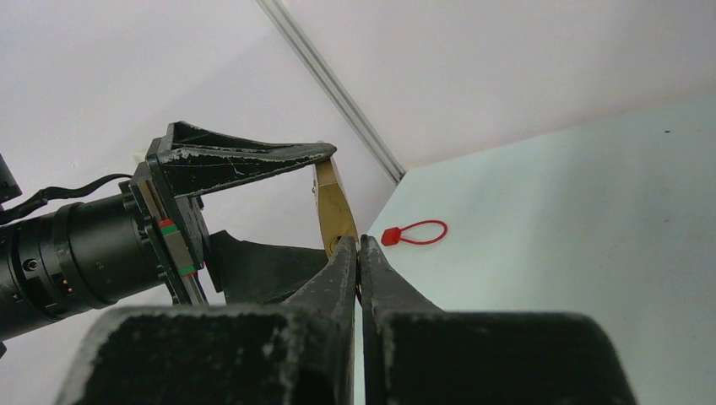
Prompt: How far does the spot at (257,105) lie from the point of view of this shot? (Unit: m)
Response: 0.736 m

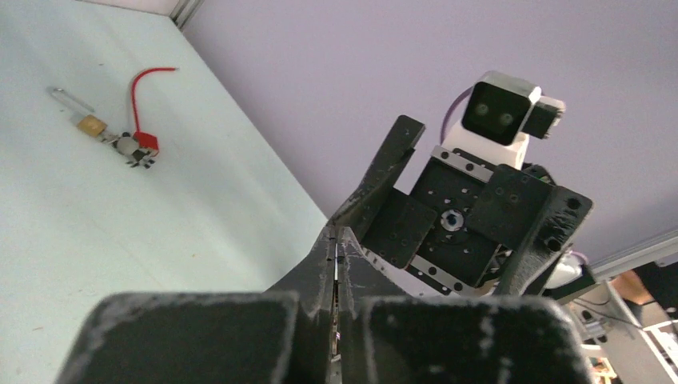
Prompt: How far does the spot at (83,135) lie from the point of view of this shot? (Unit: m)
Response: 0.470 m

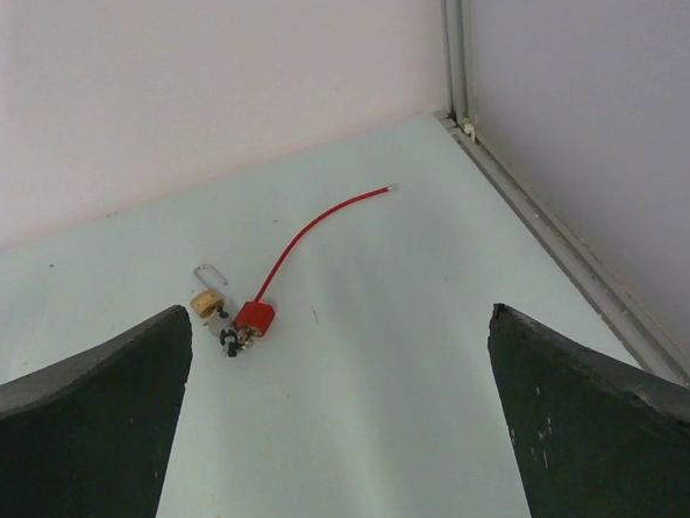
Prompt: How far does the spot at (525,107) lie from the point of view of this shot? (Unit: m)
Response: 0.585 m

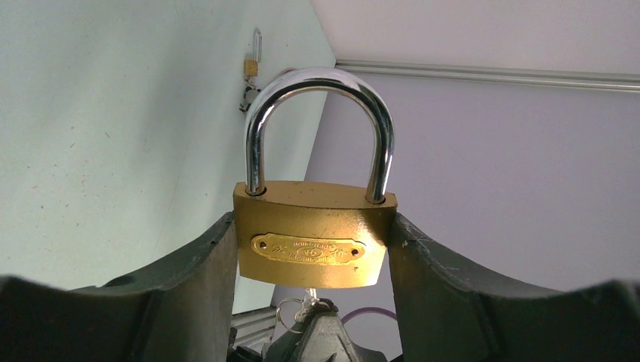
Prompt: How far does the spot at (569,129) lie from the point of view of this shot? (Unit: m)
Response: 0.772 m

